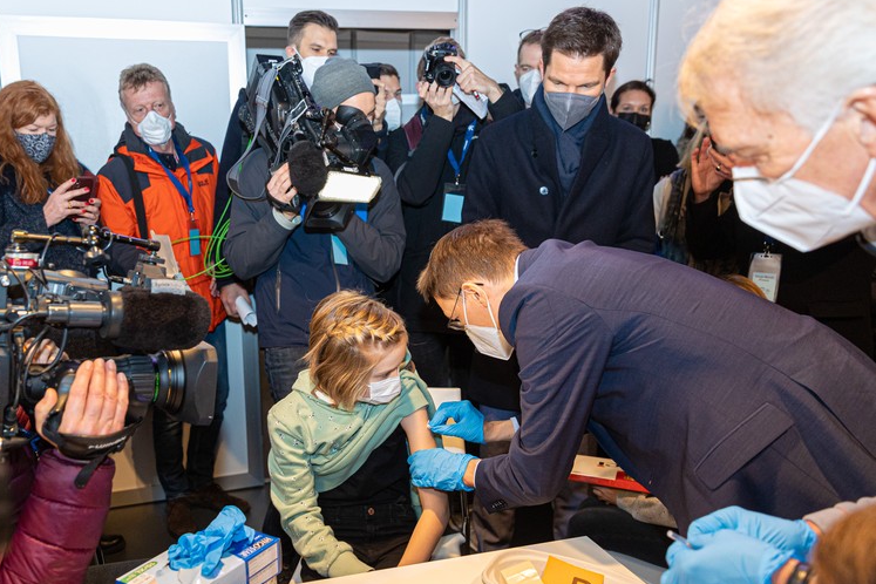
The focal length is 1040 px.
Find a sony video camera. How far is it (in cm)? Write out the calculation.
Location: (310, 144)
Endpoints: (258, 58), (352, 212)
Size in the image = √((352 - 258)² + (212 - 58)²) = 180 px
True size ≈ 41.8 cm
Distance = focal length × true size / size in the image = 1040 × 41.8 / 180 = 241.5 cm
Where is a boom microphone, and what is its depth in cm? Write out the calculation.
Location: (161, 320)
Endpoints: (120, 324), (210, 318)
Size in the image = √((210 - 120)² + (324 - 318)²) = 90 px
True size ≈ 12.0 cm
Distance = focal length × true size / size in the image = 1040 × 12.0 / 90 = 138.7 cm
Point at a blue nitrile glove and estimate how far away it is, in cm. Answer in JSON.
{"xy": [724, 582], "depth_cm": 120.3}
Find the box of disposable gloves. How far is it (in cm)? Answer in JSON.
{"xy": [198, 578], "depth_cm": 144.1}
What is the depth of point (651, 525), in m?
2.144
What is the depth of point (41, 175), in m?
2.675
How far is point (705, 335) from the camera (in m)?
1.486
